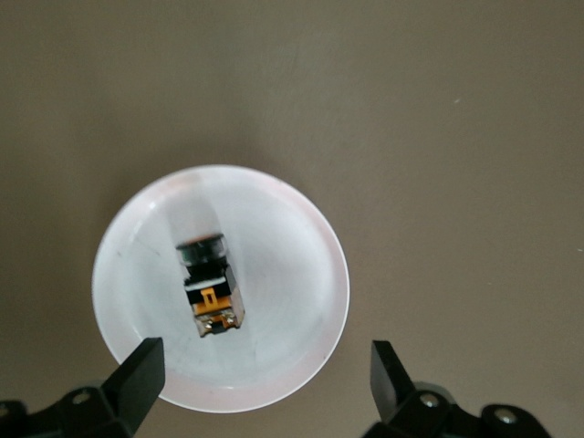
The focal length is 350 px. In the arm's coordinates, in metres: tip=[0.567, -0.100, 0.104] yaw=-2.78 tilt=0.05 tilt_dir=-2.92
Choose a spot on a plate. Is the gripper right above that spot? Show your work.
Plate: at (302, 264)
Where the gripper would land: (271, 280)
Offset right in the image ≈ 0.024 m
Offset up in the image ≈ 0.012 m
Image right, in the arm's axes = (cos(yaw), sin(yaw)) = (cos(-2.78), sin(-2.78)) = (-0.935, -0.354)
Image up, in the arm's axes = (-sin(yaw), cos(yaw)) = (0.354, -0.935)
Move = offset right × image right + offset up × image up = 0.024 × (-0.935, -0.354) + 0.012 × (0.354, -0.935) = (-0.018, -0.020) m
Target = tip + move = (0.567, -0.100) + (-0.018, -0.020) = (0.549, -0.120) m
Length of the move = √((-0.018)² + (-0.020)²) = 0.027 m
Lined up (within 0.02 m)? 0.027 ≥ 0.02, so no
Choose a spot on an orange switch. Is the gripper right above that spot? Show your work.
Orange switch: at (209, 286)
Where the gripper would land: (271, 280)
Offset right in the image ≈ -0.042 m
Offset up in the image ≈ 0.006 m
Image right, in the arm's axes = (cos(yaw), sin(yaw)) = (cos(-2.78), sin(-2.78)) = (-0.935, -0.354)
Image up, in the arm's axes = (-sin(yaw), cos(yaw)) = (0.354, -0.935)
Move = offset right × image right + offset up × image up = -0.042 × (-0.935, -0.354) + 0.006 × (0.354, -0.935) = (0.041, 0.009) m
Target = tip + move = (0.567, -0.100) + (0.041, 0.009) = (0.608, -0.091) m
Length of the move = √(0.041² + 0.009²) = 0.042 m
Lined up (within 0.02 m)? 0.042 ≥ 0.02, so no
